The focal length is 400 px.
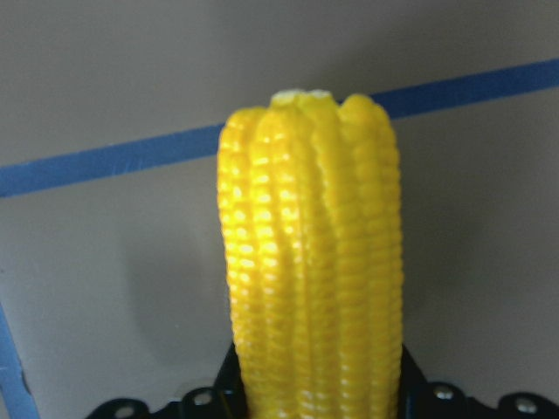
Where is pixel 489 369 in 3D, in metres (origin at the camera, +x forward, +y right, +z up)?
(0.170, 0.087, -0.068)

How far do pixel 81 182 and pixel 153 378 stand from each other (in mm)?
79

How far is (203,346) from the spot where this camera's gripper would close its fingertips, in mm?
43

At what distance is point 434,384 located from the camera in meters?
0.112

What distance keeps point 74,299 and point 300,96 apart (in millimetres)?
113

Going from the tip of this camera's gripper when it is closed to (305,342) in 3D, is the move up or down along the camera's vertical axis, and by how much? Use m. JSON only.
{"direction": "up", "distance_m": 0.024}

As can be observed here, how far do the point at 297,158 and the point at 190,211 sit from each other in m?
0.067

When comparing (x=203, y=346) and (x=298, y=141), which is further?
(x=203, y=346)

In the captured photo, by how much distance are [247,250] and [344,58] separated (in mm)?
83

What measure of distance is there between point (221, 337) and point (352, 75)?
110mm

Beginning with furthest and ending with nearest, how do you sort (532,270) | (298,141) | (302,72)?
(532,270), (302,72), (298,141)

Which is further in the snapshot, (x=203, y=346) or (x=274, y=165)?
(x=203, y=346)

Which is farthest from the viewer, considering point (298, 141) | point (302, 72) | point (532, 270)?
point (532, 270)

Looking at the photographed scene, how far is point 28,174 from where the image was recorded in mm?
141

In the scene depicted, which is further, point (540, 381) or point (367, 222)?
point (540, 381)

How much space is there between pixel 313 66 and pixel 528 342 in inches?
5.66

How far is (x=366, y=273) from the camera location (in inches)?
4.00

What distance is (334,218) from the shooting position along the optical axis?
9.7 cm

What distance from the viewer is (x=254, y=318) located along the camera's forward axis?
4.22 inches

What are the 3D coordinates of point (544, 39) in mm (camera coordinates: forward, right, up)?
(150, 97, 63)

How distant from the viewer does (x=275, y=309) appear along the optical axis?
0.103 meters

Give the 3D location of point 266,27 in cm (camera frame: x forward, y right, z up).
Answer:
(13.9, -0.6, 6.3)

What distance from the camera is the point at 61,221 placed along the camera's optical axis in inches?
5.73

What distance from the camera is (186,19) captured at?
0.447 feet

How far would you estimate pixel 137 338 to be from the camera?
0.153 meters

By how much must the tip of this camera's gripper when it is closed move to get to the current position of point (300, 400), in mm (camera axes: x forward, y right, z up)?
(-53, -7, 8)

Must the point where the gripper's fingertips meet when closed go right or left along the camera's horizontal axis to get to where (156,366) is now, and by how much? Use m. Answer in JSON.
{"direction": "left", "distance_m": 0.061}
